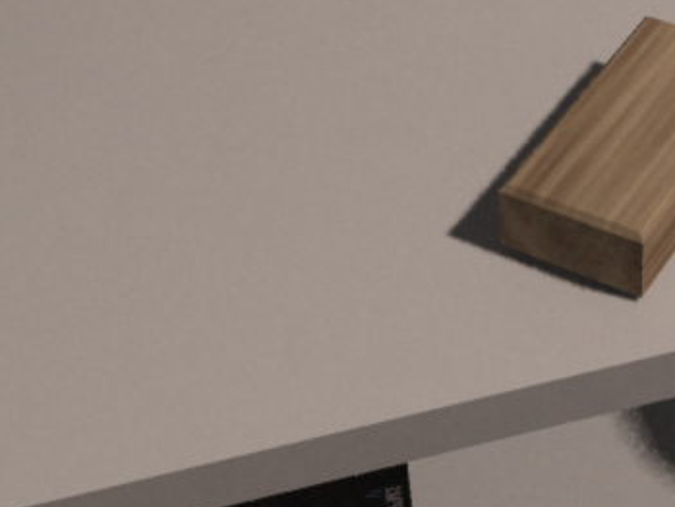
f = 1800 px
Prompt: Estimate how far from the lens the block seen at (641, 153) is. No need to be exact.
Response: 37 centimeters

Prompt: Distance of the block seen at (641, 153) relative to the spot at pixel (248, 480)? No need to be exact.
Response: 10 centimeters

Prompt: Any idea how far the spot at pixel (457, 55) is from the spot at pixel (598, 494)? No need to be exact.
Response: 28 centimeters

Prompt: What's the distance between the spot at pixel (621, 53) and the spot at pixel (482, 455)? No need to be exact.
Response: 31 centimeters

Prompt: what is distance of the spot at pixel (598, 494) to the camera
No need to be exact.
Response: 66 centimeters

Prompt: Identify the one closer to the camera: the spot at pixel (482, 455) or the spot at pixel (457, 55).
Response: the spot at pixel (457, 55)

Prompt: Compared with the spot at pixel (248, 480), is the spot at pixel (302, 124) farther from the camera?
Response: yep

